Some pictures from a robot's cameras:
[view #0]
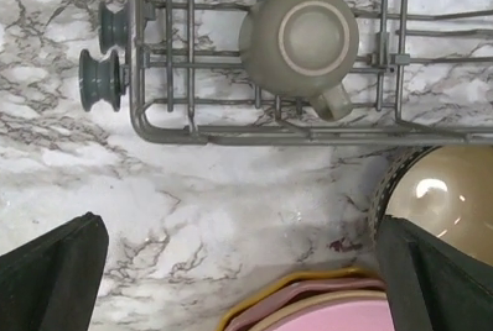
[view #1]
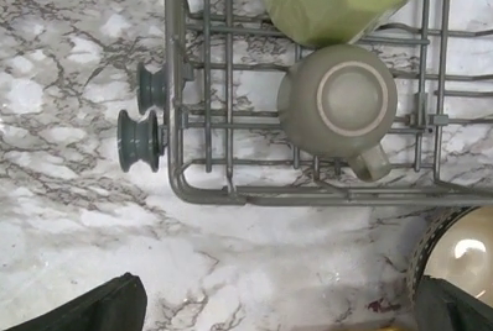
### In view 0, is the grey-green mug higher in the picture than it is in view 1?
yes

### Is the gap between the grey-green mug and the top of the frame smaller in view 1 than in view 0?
no

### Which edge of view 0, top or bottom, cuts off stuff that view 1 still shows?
top

